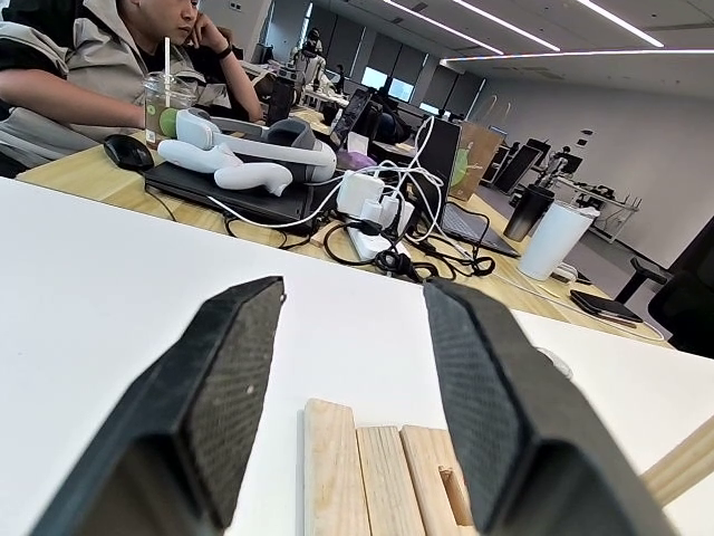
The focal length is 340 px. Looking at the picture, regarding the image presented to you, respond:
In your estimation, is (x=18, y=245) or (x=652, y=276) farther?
(x=652, y=276)

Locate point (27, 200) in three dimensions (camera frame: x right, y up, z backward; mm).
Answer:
(-364, 84, -372)

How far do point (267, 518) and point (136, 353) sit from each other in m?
0.157

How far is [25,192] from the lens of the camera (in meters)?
0.383

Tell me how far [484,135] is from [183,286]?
1.243 m

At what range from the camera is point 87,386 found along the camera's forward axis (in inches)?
9.00

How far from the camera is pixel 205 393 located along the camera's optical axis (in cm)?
5.7

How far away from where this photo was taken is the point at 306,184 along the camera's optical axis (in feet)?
2.251

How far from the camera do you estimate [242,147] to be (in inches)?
22.60

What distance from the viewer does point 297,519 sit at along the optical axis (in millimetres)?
205

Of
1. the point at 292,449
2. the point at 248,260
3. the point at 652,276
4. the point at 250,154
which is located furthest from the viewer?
the point at 652,276

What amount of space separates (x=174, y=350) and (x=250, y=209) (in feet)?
1.635

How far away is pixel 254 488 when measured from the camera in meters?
0.211

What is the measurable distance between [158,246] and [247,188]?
0.204 meters

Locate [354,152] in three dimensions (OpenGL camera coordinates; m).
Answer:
(-0.002, 0.382, -1.039)

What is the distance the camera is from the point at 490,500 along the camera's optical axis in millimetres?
61

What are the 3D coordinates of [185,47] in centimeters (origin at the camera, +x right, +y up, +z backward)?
(-47.8, 64.8, -95.7)

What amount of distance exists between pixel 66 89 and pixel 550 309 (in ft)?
3.517

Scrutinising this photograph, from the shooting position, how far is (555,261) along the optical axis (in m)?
0.769

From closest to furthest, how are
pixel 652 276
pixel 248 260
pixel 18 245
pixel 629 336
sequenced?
pixel 18 245 → pixel 248 260 → pixel 629 336 → pixel 652 276

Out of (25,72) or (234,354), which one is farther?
(25,72)

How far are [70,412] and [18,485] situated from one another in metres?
0.047

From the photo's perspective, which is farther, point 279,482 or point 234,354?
point 279,482
